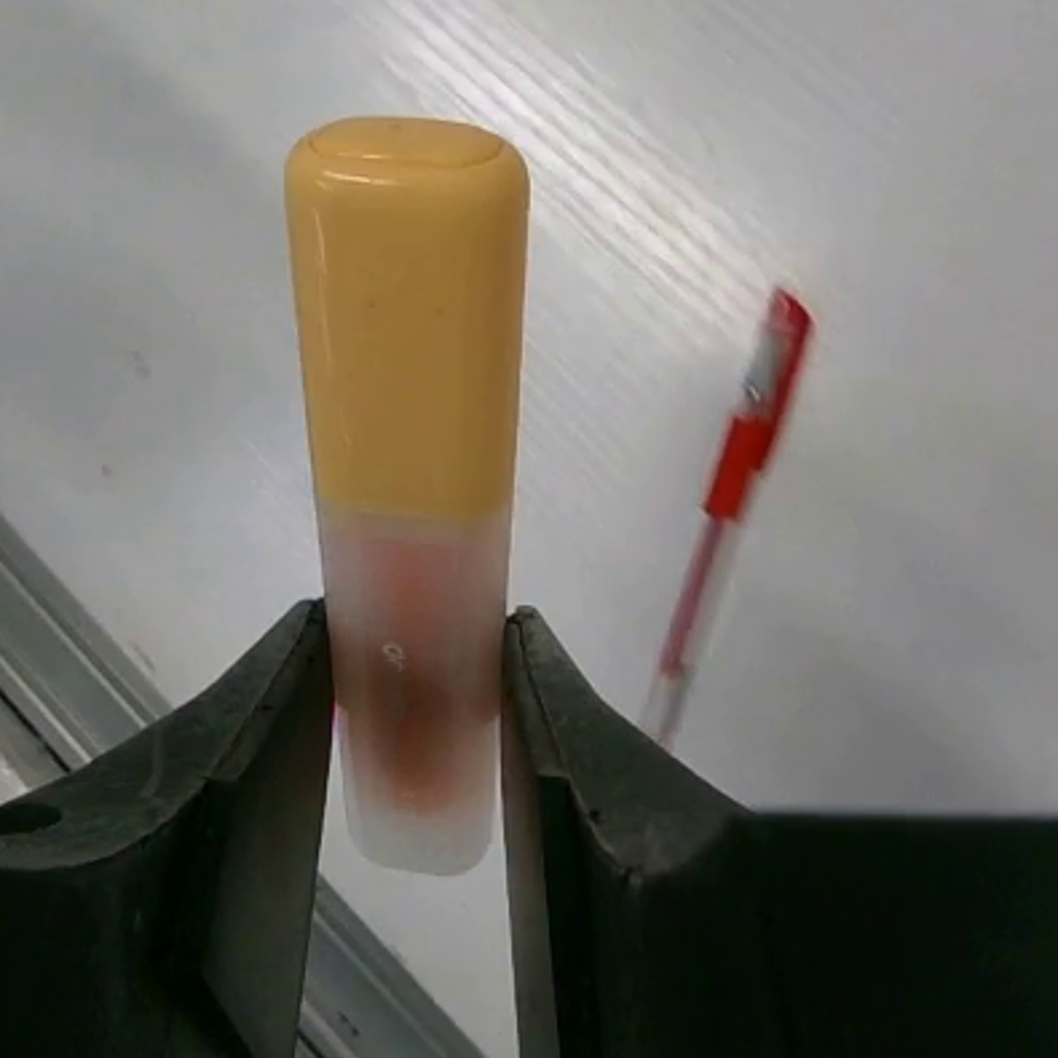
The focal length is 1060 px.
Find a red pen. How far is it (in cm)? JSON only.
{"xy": [770, 381], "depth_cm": 29.7}
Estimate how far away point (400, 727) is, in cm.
14.1
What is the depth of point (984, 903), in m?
0.032
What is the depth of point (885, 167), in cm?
28.4
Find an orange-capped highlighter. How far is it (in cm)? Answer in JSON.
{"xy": [408, 212], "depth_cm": 9.6}
